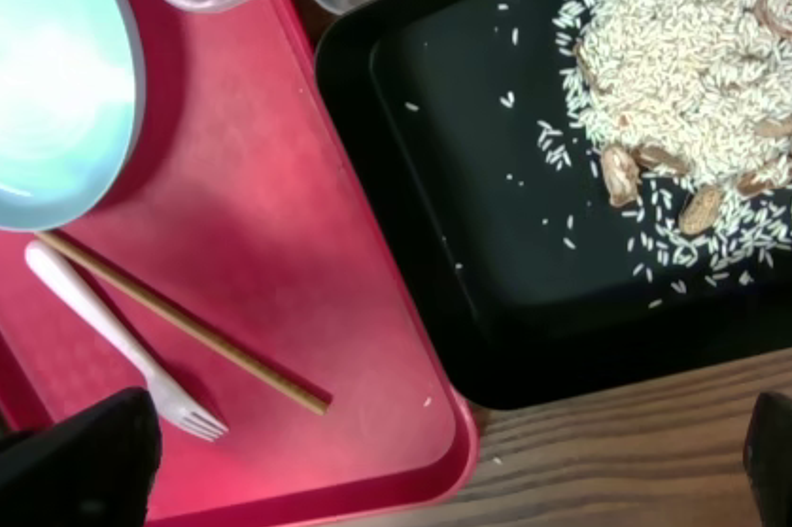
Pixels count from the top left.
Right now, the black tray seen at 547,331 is 8.5 inches from the gripper tips.
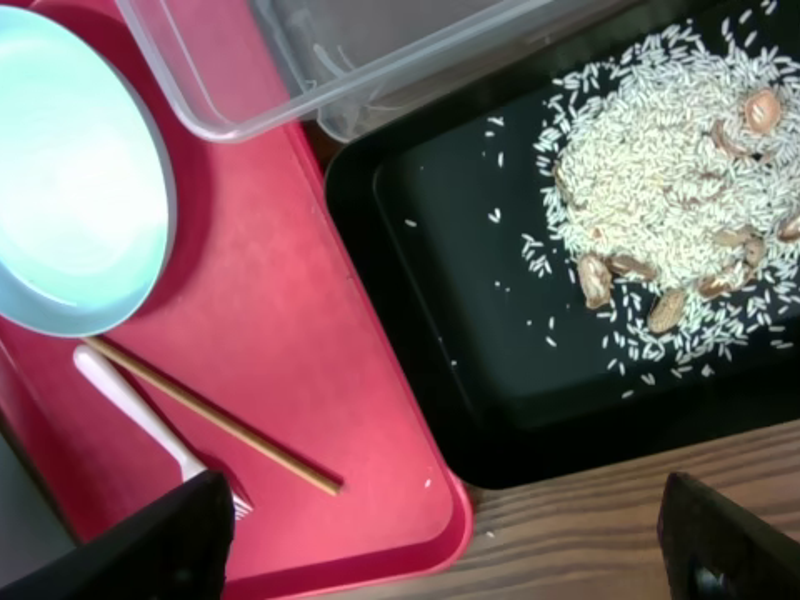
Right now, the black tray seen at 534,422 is 8.5 inches from the gripper tips.
